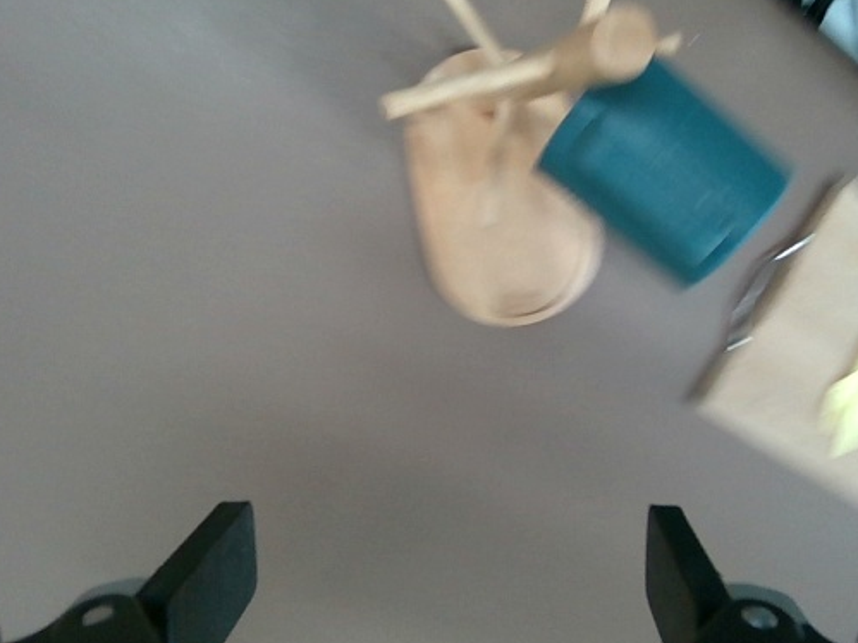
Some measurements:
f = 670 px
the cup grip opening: 66 millimetres
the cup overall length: 93 millimetres
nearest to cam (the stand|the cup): the cup
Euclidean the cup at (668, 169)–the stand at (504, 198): 255 millimetres
